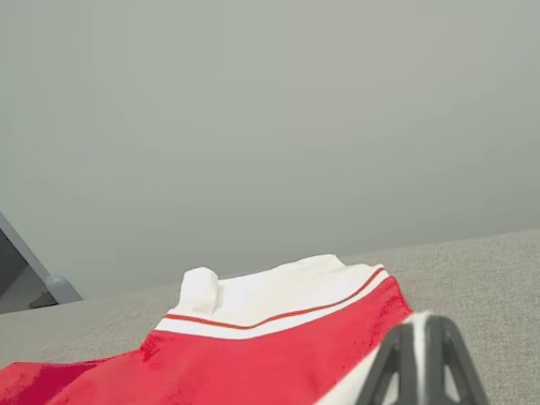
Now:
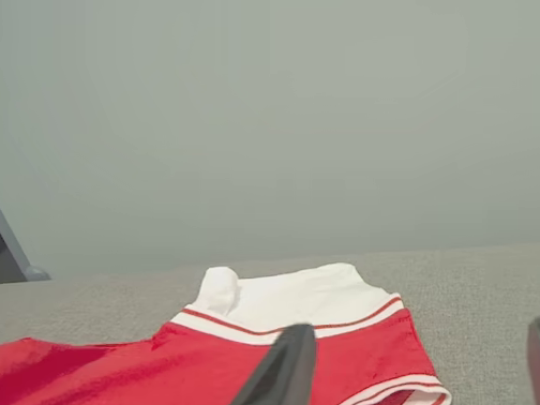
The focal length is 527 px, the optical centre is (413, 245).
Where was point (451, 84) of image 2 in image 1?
[469, 30]
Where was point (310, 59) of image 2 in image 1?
[302, 21]
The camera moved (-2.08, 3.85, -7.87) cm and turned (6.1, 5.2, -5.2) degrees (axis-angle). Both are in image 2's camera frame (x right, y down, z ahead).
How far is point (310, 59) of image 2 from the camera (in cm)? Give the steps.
In image 1: (302, 21)
Lens distortion: small
Without the rotation = (302, 21) rotated by (-6.1, -5.2, 5.2) degrees = (275, 70)
Disparity in x = 275 − 310 = -35 px
Pixels from centre = 275 − 413 = -138 px
Depth = (focal length × move right − pixels from centre × move ahead) ÷ disparity = (527 × (-2.08) − (-138) × (-7.87)) ÷ (-35) = (-1096.16 − 1086.06) ÷ (-35) = -2182.22 ÷ (-35) = 62.3 cm
